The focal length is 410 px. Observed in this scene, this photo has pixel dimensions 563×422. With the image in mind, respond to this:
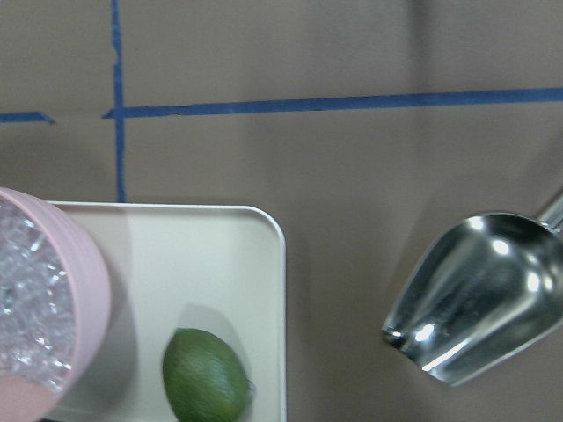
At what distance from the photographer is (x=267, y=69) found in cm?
32.8

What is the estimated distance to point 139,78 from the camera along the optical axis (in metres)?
0.36

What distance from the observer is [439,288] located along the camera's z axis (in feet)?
0.94

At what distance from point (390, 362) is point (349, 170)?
0.501ft

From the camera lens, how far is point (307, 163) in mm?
324

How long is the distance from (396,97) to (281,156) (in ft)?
0.33

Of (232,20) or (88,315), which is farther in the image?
(232,20)

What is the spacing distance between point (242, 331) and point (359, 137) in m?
0.18

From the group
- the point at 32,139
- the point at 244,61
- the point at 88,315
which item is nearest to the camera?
the point at 88,315

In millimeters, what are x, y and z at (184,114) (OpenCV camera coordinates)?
(-83, -81, 347)

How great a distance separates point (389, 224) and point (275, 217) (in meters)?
0.09

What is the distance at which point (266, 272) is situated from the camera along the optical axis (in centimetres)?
31.9

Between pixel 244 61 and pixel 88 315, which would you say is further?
pixel 244 61

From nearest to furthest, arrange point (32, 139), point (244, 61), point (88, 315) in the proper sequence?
point (88, 315) < point (244, 61) < point (32, 139)

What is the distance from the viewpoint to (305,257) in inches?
12.83

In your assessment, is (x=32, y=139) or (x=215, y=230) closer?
(x=215, y=230)

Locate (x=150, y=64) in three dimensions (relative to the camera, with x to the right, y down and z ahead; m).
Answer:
(-0.115, -0.128, 0.357)

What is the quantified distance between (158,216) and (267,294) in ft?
0.37

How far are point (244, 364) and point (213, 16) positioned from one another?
0.29 m

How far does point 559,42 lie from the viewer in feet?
0.94

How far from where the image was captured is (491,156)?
0.29 meters

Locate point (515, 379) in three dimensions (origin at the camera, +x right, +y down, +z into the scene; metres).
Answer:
(0.172, 0.125, 0.296)

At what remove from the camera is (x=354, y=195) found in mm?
317
